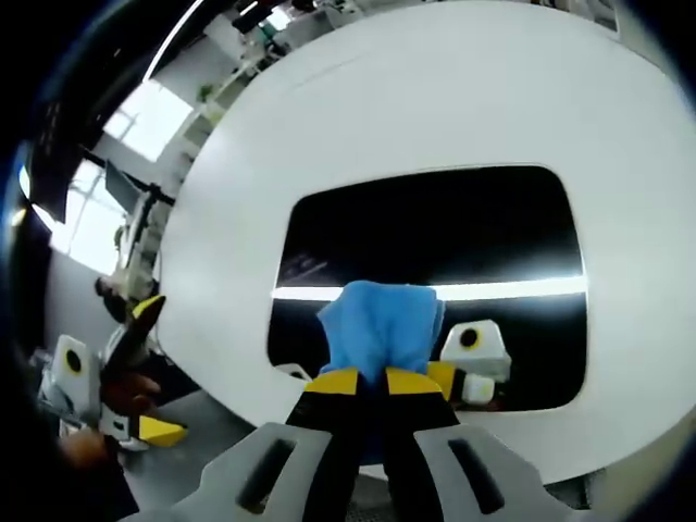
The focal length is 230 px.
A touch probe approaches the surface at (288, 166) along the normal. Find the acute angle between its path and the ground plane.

90°

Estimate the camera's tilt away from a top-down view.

35°

